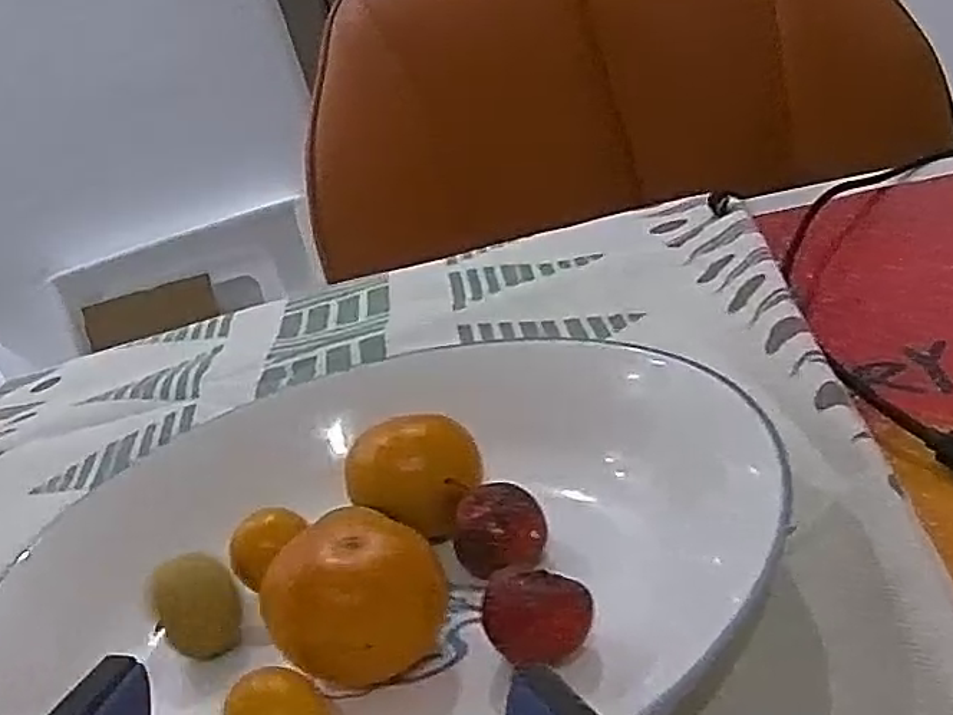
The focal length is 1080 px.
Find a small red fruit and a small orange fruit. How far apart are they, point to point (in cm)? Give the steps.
Small red fruit: pixel (534, 615), depth ≈ 23.0 cm
Small orange fruit: pixel (350, 595), depth ≈ 24.1 cm
Gap in the image plane ≈ 4.0 cm
Depth gap = 24.1 - 23.0 = 1.1 cm
Total distance = sqrt(gap in the image plane^2 + depth gap^2) = sqrt(4.0^2 + 1.1^2) = 4.1 cm
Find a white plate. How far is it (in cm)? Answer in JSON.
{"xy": [653, 465], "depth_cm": 26.7}
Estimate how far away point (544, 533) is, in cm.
27.2
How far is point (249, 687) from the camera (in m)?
0.231
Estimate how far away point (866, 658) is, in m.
0.200
